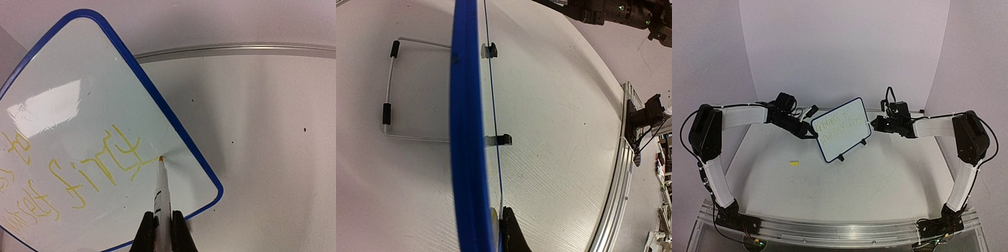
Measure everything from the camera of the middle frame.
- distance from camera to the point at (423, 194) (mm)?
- 194 mm.
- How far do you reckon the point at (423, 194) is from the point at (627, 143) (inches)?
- 21.9 in.
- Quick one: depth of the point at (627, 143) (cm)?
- 45.6 cm.
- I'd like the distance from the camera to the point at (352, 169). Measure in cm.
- 15.9 cm.
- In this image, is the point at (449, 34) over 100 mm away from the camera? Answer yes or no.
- Yes.
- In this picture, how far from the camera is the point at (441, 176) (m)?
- 0.211 m.
